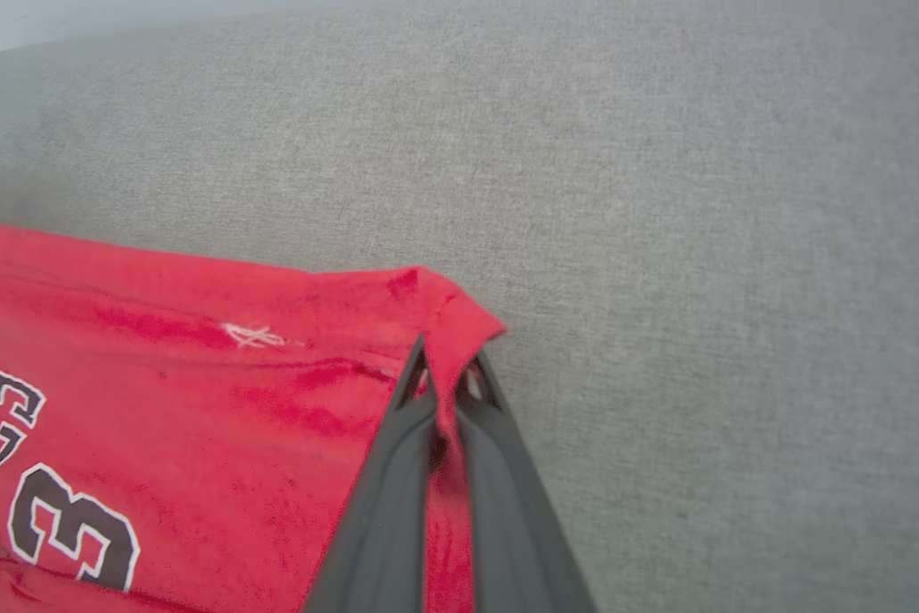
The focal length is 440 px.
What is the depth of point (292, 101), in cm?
25.8
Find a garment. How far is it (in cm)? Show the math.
Position in the image: (134, 392)
Edges: (150, 605), (187, 257)
Apparent size = √((187 - 150)² + (605 - 257)²) = 350 px
Physical size ≈ 15.3 cm
Depth = focal length · physical size / apparent size = 440 · 15.3 / 350 = 19.2 cm
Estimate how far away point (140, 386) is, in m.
0.206
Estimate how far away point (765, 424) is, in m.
0.149
